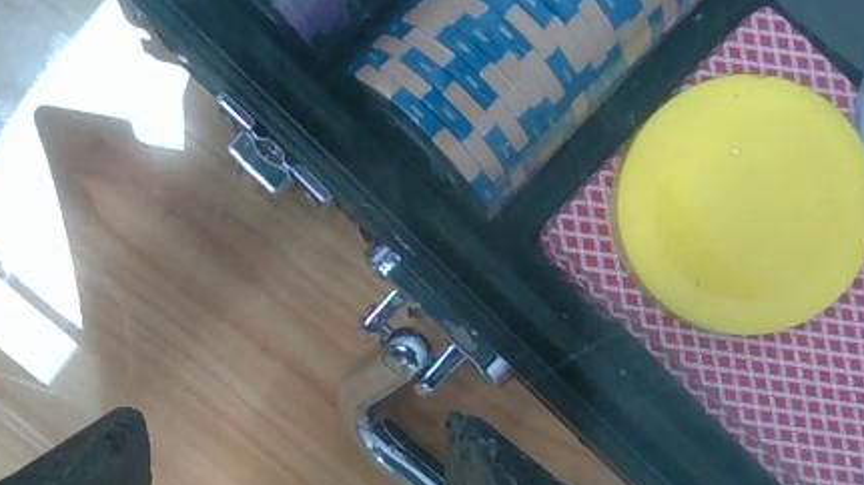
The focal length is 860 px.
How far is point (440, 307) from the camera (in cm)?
15.7
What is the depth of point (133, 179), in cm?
19.4
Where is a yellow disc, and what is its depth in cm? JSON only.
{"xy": [744, 195], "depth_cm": 16.2}
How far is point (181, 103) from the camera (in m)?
0.193
